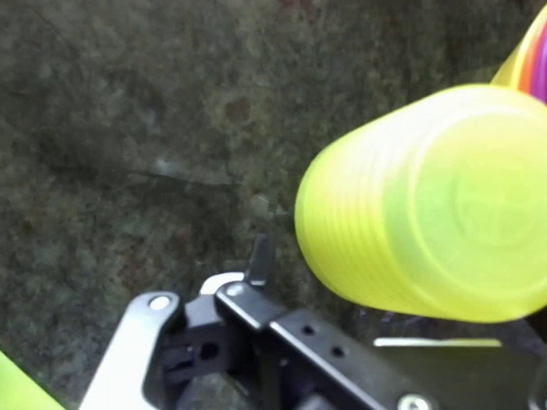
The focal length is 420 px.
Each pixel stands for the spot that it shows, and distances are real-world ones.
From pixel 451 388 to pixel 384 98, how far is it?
12.9 cm

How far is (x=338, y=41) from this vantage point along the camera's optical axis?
17.9cm

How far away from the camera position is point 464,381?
8.2 centimetres

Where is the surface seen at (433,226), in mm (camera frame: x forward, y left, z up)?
(93, -37, -5)

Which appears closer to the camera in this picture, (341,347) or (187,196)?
(341,347)

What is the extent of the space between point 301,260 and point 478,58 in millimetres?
122

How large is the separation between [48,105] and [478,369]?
6.72 inches

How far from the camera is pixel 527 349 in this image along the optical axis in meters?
0.17

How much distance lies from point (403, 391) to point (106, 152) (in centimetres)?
14.2

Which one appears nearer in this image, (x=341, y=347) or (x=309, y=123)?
(x=341, y=347)

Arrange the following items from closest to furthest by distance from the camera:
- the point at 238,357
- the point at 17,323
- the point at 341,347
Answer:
1. the point at 341,347
2. the point at 238,357
3. the point at 17,323

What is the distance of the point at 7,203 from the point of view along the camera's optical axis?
0.17 meters

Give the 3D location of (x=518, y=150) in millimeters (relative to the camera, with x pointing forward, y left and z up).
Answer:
(95, -58, 13)

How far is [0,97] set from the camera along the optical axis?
0.552 feet

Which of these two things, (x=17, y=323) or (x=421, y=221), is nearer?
(x=421, y=221)

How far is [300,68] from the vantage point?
177mm

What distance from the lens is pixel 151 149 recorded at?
17.1cm

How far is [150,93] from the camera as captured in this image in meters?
0.17

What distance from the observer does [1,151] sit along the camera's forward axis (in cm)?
16.7

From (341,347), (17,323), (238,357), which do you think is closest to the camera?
(341,347)

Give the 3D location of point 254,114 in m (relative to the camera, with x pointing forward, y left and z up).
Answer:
(0.174, 0.007, 0.037)

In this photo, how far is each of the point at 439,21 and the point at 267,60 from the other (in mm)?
81

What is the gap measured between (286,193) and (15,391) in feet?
0.40
